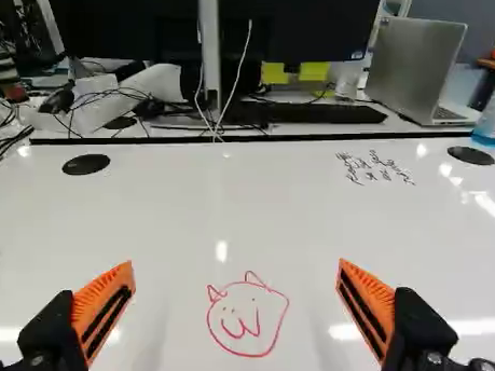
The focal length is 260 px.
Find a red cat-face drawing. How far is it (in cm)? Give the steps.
Location: (248, 316)
Edge pixels: (247, 271), (247, 356)
Size in the image = 356 − 271 = 85 px
Real size ≈ 9.5 cm
Distance from the camera = focal length × real size / size in the image = 260 × 9.5 / 85 = 29.1 cm
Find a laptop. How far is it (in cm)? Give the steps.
Location: (416, 67)
Edge pixels: (417, 18), (417, 124)
Size in the image = 124 − 18 = 106 px
Real size ≈ 26.5 cm
Distance from the camera = focal length × real size / size in the image = 260 × 26.5 / 106 = 65.0 cm
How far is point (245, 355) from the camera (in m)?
0.239
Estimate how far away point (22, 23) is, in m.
4.037
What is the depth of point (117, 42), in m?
0.555
